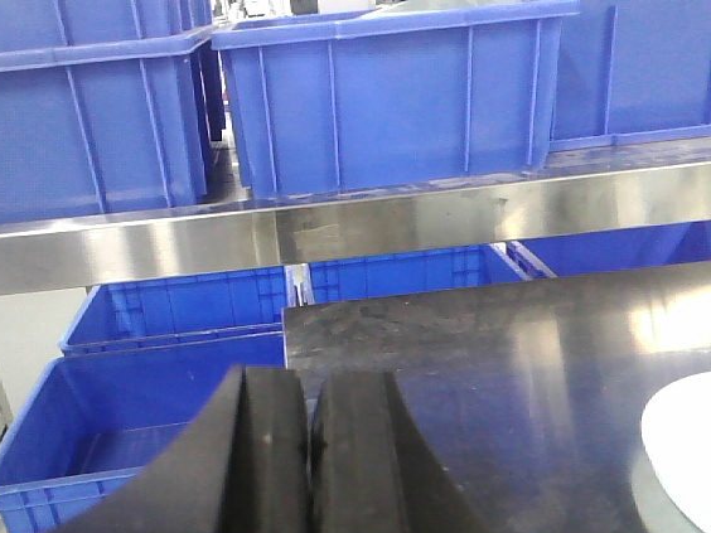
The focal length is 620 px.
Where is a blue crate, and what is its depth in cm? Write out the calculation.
Location: (348, 101)
Edges: (231, 111), (555, 84)
Size in the image = sqrt((555 - 231)^2 + (111 - 84)^2) = 325 px
Physical size ≈ 32.7 cm
Distance = focal length * physical size / size in the image = 620 * 32.7 / 325 = 62.4 cm
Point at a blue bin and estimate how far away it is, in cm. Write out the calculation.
Location: (82, 129)
Edges: (54, 47), (61, 216)
Size in the image = sqrt((61 - 54)^2 + (216 - 47)^2) = 169 px
Physical size ≈ 16.5 cm
Distance = focal length * physical size / size in the image = 620 * 16.5 / 169 = 60.5 cm
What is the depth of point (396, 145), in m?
0.641
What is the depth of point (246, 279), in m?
1.458
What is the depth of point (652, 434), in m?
0.380
